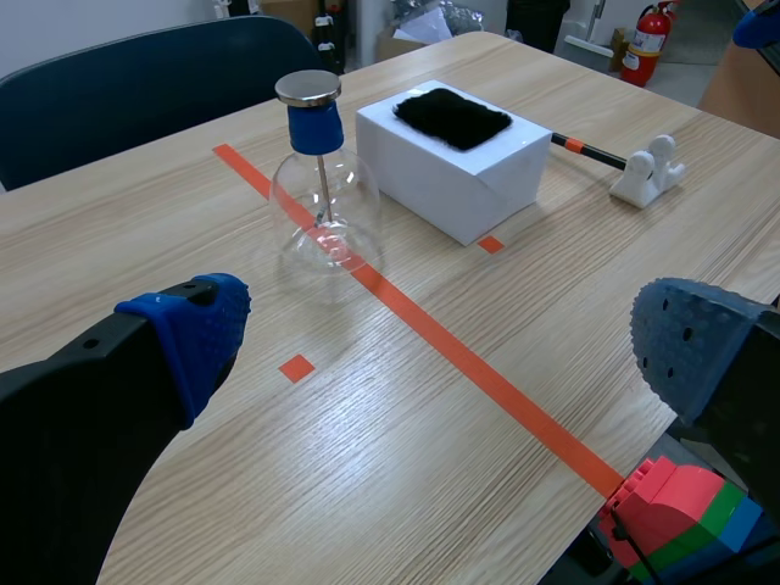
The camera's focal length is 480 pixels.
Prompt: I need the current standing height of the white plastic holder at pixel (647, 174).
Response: Its top is 5.7 cm up.

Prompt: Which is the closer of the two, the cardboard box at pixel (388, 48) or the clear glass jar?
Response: The closer one is the clear glass jar.

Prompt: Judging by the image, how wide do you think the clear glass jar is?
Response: About 8.7 cm.

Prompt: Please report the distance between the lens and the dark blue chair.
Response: I'd say 55.7 cm.

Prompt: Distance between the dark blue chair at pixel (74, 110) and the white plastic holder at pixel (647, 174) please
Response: roughly 63.7 cm

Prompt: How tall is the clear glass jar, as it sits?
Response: I'd say 10.1 cm.

